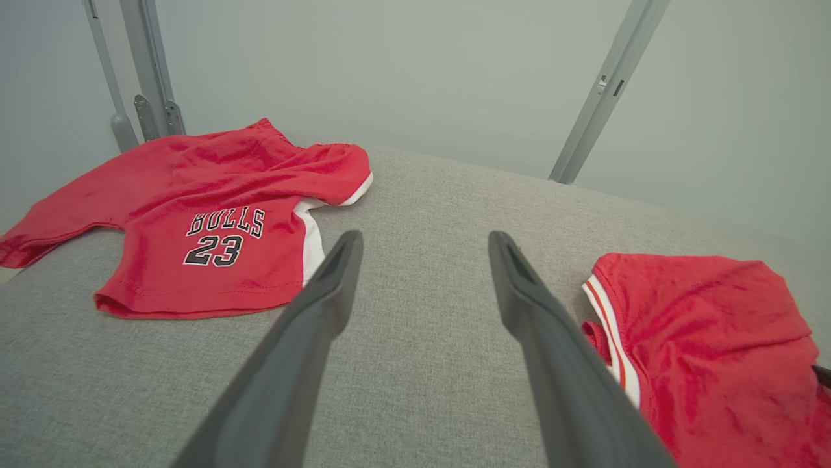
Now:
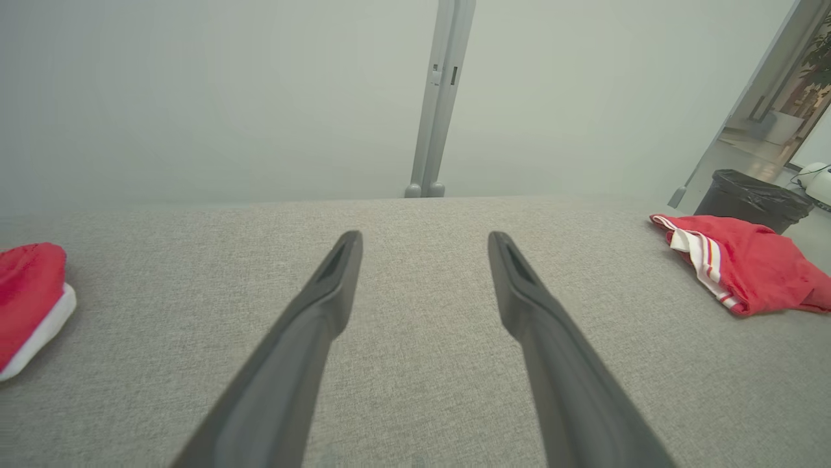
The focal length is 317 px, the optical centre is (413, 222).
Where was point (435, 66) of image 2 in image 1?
[603, 77]
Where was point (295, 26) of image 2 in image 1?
[493, 30]
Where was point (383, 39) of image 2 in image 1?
[562, 48]
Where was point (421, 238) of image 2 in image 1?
[573, 208]
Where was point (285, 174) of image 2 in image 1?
[447, 148]
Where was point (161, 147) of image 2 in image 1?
[368, 109]
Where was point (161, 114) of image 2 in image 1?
[377, 85]
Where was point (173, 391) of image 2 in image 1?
[426, 238]
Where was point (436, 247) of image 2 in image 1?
[586, 216]
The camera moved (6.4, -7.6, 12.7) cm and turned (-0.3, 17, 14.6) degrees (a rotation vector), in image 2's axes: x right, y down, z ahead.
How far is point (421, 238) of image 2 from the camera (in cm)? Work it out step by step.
Same point in image 1: (573, 208)
Lens distortion: small
Corrected for the turn = (573, 208) rotated by (0.3, -17, -14.6) degrees = (461, 183)
Disparity in y = 183 − 238 = -55 px
Pixels from centre = 183 − 222 = -39 px
Depth = (focal length × move down − pixels from centre × move ahead) ÷ disparity = (317 × (-7.6) − (-39) × 12.7) ÷ (-55) = (-2409.2 − (-495.3)) ÷ (-55) = -1913.9 ÷ (-55) = 34.8 cm
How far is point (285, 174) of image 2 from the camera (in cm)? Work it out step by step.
Same point in image 1: (447, 148)
Lens distortion: small
Corrected for the turn = (447, 148) rotated by (0.3, -17, -14.6) degrees = (332, 151)
Disparity in x = 332 − 285 = 47 px
Pixels from centre = 332 − 413 = -81 px
Depth = (focal length × move right − pixels from centre × move ahead) ÷ disparity = (317 × 6.4 − (-81) × 12.7) ÷ 47 = (2028.8 − (-1028.7)) ÷ 47 = 3057.5 ÷ 47 = 65.1 cm
